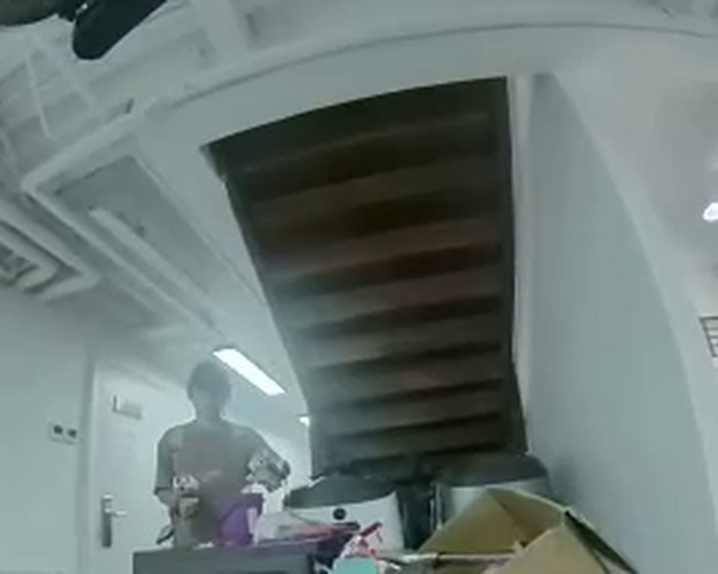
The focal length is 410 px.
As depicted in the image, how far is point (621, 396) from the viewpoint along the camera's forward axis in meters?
1.20

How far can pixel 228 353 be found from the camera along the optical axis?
3.08 m

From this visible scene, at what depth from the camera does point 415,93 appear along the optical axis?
72.77 inches

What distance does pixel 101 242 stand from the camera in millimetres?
1915

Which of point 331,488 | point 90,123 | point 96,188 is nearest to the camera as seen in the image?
point 331,488

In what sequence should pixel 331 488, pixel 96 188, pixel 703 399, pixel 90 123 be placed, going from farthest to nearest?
pixel 96 188 > pixel 90 123 > pixel 331 488 > pixel 703 399

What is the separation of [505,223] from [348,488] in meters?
1.40

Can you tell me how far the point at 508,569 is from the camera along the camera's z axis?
0.55 metres

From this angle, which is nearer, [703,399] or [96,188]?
[703,399]

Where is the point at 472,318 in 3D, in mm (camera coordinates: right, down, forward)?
(626, 154, 2247)

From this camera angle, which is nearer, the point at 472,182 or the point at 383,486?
the point at 383,486

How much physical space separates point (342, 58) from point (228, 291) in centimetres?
166.8

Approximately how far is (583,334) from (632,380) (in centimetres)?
39.9

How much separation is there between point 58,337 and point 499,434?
2.88m

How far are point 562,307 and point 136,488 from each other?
2774mm

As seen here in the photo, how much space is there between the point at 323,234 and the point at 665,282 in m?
1.47

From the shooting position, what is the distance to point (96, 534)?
6.043 ft

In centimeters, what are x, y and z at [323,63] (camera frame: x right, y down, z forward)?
(-11.7, -78.8, 145.7)

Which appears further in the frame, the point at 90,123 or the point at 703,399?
the point at 90,123

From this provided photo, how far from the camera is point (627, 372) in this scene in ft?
3.84

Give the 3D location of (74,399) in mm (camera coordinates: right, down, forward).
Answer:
(-1719, 563, 2108)

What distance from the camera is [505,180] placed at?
6.050 ft

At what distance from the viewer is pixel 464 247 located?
6.581 ft
